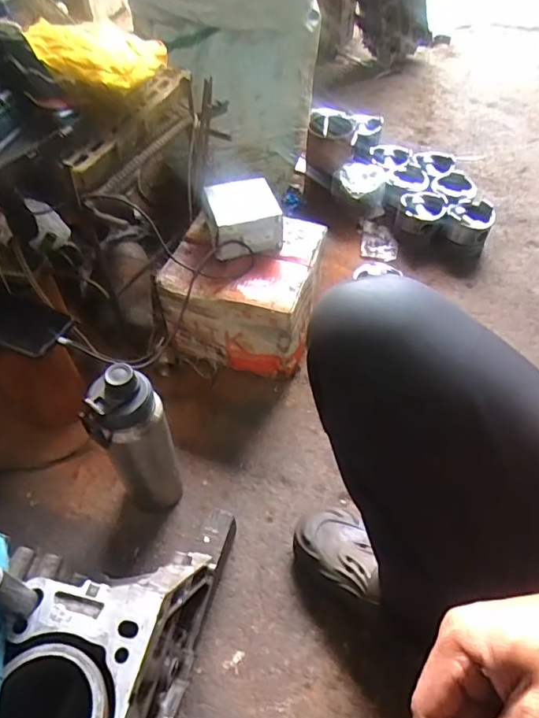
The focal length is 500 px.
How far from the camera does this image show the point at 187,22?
0.91m

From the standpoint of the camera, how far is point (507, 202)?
1169 mm

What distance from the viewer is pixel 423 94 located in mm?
1520

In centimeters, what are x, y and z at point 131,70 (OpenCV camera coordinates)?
(-18.6, -39.1, 68.1)

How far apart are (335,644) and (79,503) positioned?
395 mm

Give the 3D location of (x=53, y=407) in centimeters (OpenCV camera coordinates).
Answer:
(-31.6, 7.1, 73.7)

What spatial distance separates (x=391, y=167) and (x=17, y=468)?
3.148 feet

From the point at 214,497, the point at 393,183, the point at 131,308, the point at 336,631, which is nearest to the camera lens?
the point at 336,631

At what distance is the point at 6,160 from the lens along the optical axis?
23.01 inches

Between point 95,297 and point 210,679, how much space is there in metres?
0.57

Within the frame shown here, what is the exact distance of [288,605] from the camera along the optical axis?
2.097ft

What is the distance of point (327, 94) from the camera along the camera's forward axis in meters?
1.49

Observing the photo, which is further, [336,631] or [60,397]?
[60,397]

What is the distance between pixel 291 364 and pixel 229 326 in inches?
4.87

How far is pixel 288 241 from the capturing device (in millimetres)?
833

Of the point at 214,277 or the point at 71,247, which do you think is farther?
the point at 71,247

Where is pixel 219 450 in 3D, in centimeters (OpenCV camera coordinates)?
(-7.7, 14.1, 77.2)

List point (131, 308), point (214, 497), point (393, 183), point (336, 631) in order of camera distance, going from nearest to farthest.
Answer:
point (336, 631) → point (214, 497) → point (131, 308) → point (393, 183)

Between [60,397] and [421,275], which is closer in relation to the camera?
[60,397]

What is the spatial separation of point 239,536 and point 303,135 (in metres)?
0.87

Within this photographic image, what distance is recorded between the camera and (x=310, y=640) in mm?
616

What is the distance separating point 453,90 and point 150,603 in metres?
1.60

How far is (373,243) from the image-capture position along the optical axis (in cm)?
107.9
